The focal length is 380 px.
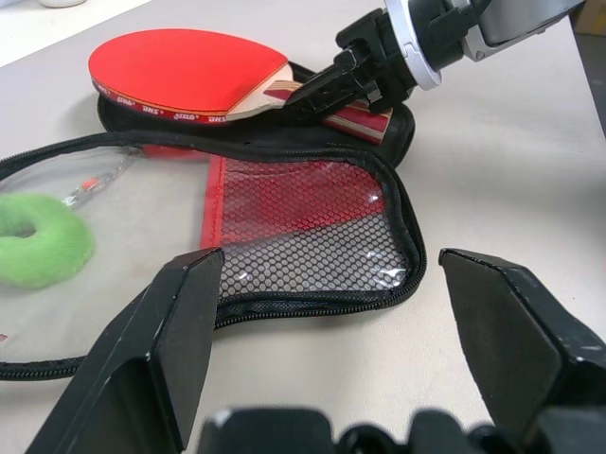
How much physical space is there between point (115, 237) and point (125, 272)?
29 millimetres

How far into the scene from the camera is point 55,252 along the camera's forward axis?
0.199 m

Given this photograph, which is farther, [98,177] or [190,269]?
[98,177]

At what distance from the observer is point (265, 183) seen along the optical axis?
0.241 m

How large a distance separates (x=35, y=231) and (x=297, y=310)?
156mm

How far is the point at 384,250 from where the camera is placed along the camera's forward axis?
0.699ft

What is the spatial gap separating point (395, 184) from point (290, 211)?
6.8cm

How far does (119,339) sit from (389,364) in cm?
13.6

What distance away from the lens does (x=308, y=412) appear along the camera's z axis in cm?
5.4

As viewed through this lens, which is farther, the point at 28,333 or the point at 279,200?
the point at 279,200

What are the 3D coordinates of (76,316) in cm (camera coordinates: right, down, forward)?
(-11.5, 4.4, 18.6)

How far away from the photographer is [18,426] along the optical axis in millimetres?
149

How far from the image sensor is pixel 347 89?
0.851 feet

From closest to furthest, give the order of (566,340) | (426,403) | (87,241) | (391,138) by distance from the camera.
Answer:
(566,340), (426,403), (87,241), (391,138)

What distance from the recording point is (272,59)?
0.336 metres

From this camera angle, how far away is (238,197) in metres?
0.233

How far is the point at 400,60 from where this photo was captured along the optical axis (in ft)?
0.781

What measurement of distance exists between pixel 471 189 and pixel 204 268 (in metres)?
0.218

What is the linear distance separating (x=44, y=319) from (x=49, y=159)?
0.467 feet

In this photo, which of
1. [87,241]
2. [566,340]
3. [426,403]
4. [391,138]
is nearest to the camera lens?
[566,340]

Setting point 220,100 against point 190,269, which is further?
point 220,100

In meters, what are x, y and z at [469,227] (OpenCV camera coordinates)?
(0.102, -0.001, 0.228)

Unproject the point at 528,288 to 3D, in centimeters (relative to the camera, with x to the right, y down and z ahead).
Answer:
(4.4, 1.2, 7.1)
